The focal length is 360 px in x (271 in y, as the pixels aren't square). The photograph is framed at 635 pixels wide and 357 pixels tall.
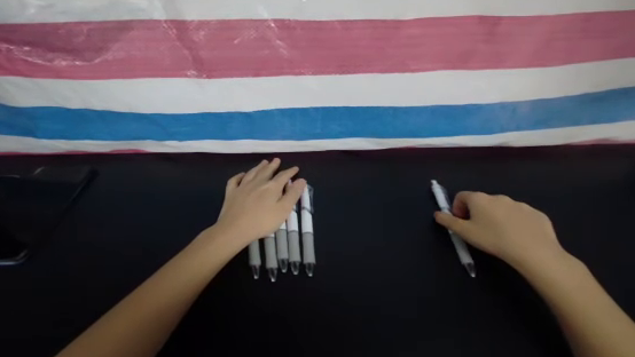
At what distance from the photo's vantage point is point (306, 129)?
0.43 meters

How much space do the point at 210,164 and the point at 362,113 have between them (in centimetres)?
24.9

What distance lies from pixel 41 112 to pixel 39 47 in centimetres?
12.4

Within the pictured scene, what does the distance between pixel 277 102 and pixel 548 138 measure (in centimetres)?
38.2

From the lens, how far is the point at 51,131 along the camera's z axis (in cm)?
42.5

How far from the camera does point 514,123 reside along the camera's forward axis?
459 mm

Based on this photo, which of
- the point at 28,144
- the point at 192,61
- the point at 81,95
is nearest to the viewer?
the point at 192,61

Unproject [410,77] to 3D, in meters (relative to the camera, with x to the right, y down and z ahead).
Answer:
(0.098, -0.137, 0.362)

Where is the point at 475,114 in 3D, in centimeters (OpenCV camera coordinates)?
(18.5, -9.8, 42.3)

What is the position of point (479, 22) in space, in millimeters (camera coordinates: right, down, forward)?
(151, -187, 305)

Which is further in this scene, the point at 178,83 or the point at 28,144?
the point at 28,144

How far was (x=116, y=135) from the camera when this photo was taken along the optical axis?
426 millimetres

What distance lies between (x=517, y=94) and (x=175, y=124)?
0.39 metres

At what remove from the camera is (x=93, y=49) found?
30.1 cm

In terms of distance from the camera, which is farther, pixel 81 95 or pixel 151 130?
pixel 151 130

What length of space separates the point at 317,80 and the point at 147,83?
0.573 ft

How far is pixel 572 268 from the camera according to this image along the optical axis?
0.34 m

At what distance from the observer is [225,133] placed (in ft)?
1.40

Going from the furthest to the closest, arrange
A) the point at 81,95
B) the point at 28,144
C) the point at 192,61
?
the point at 28,144 > the point at 81,95 > the point at 192,61

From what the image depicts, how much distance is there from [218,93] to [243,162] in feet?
0.64

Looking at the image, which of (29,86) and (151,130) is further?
(151,130)

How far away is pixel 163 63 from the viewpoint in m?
0.32

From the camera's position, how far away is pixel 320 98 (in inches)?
14.77
